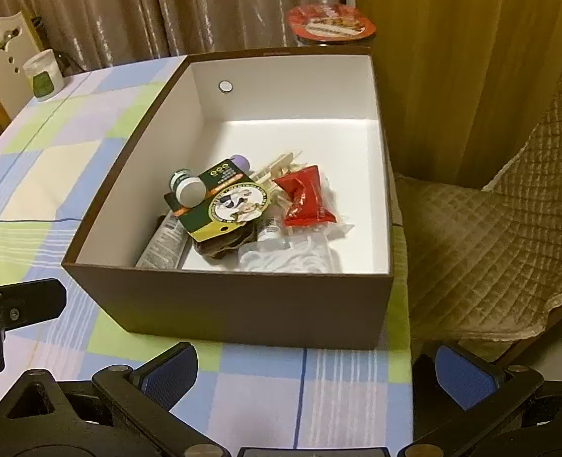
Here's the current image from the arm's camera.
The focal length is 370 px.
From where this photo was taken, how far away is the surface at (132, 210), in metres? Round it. Approximately 0.37 metres.
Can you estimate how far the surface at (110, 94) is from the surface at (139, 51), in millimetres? Approximately 1179 millimetres.
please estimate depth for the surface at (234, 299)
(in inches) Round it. Approximately 10 inches.
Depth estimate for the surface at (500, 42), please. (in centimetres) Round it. Approximately 65 centimetres.
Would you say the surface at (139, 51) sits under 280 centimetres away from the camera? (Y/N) Y.
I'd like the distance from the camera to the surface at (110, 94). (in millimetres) Approximately 691 millimetres.
